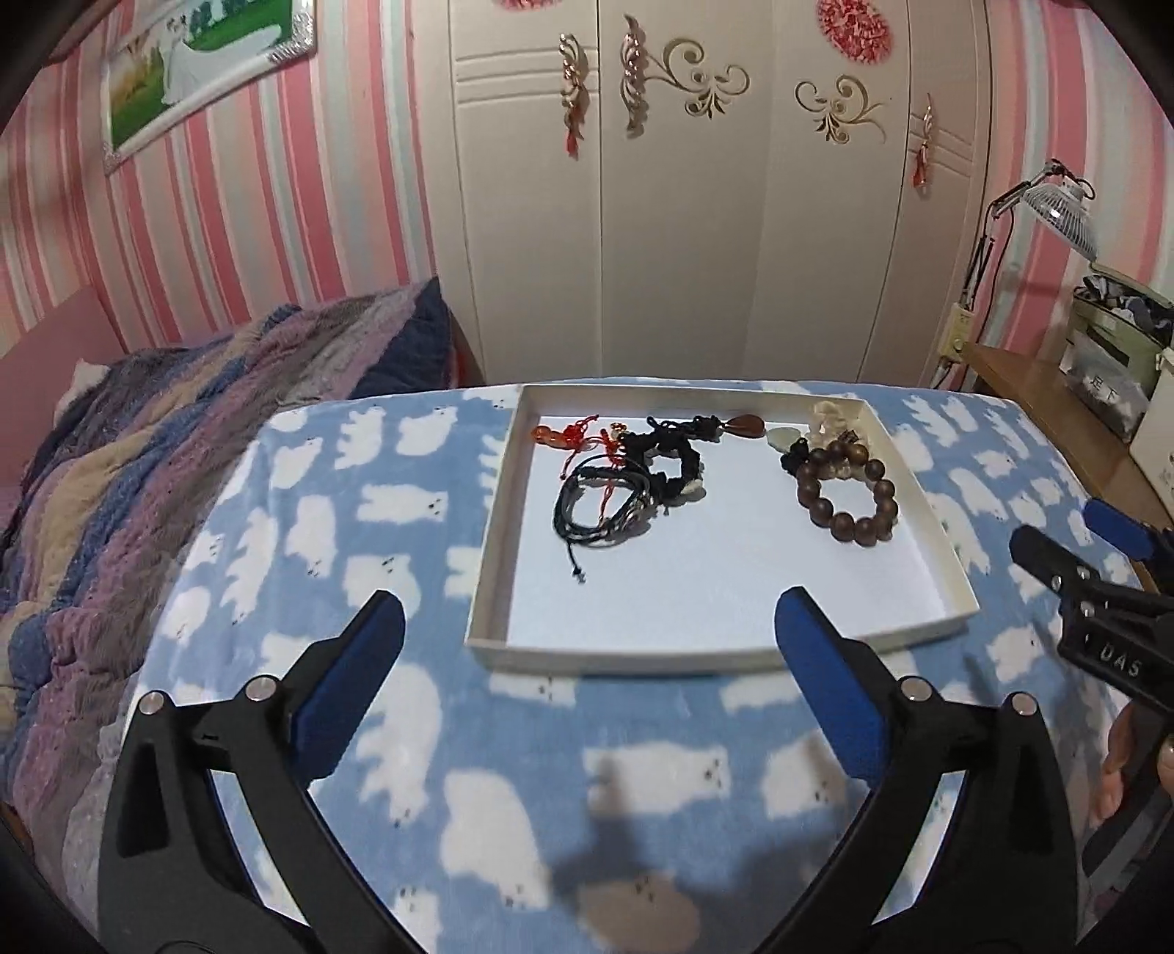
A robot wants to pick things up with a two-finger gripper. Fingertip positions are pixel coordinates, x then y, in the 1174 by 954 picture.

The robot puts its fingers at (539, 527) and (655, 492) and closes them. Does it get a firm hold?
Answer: No

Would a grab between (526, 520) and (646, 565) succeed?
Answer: No

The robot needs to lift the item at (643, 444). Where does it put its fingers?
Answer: [[573, 460], [657, 528]]

